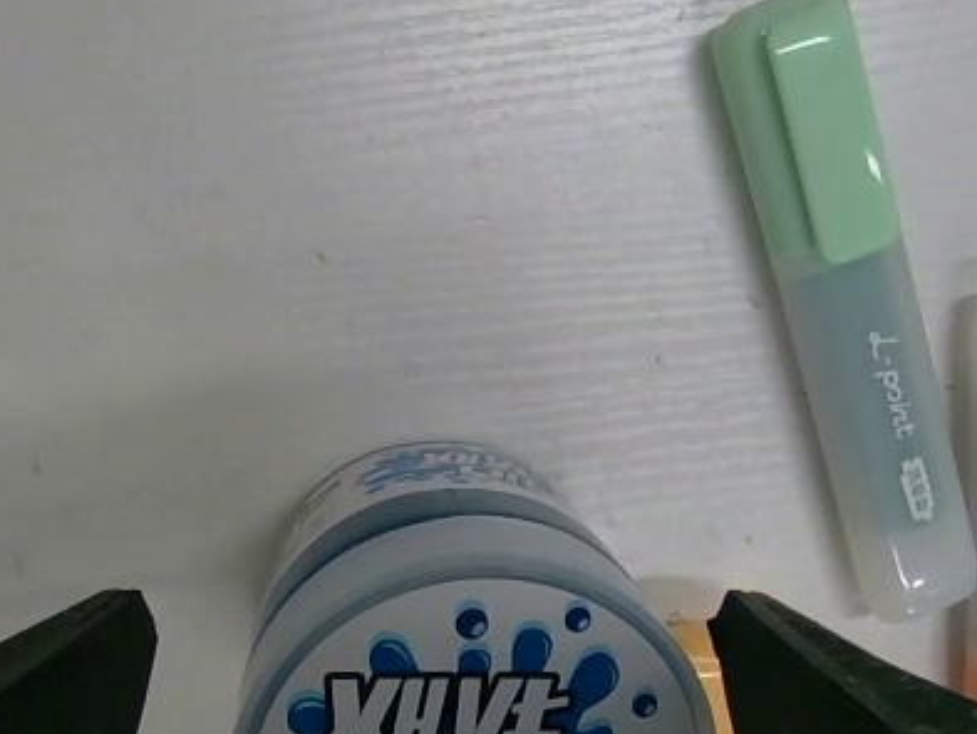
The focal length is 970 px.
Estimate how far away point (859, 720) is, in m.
0.099
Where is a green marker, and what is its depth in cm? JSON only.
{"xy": [787, 55], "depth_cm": 16.1}
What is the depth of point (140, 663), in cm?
14.8
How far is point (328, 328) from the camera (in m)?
0.174
